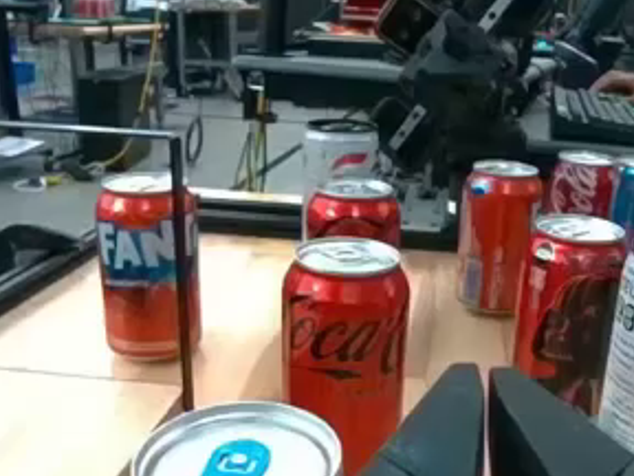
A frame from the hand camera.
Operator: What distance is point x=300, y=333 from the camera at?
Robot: Point x=300, y=333 sits about 35.2cm away.
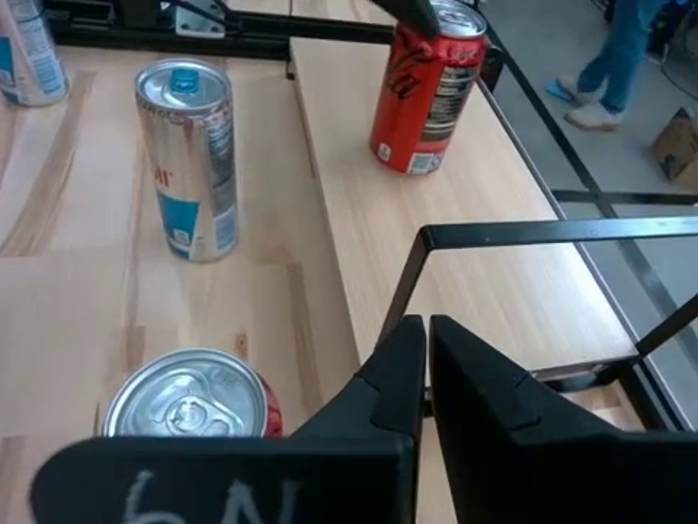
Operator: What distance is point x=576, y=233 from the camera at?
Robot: Point x=576, y=233 sits about 17.4cm away.
